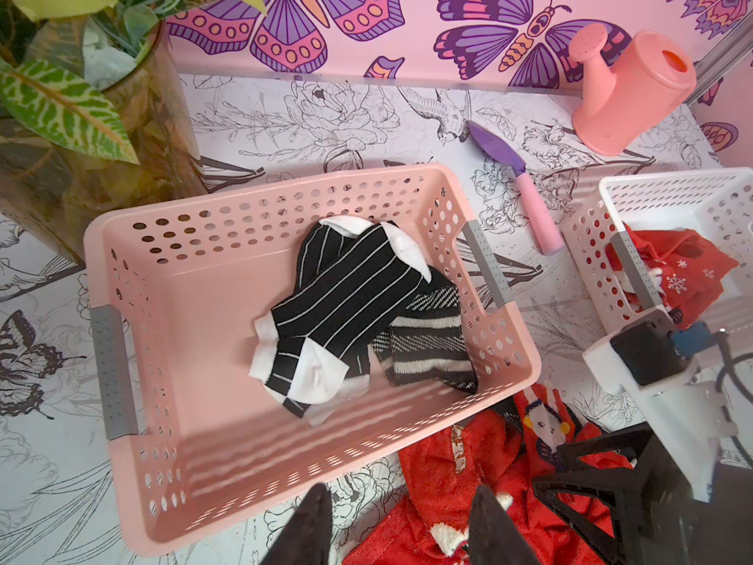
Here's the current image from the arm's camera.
Prompt: Suppose a sheet of paper hides the photo's left half. Would most of the pink basket at [189, 263] be hidden?
Response: Yes.

Prompt: Sweeping right in the camera image, does the gripper travel away from or toward the pink handle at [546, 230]?
Response: Toward.

Prompt: To come at the pink handle from its side facing the gripper, should you approach it from its right or left, in the camera's view?
Response: Left.

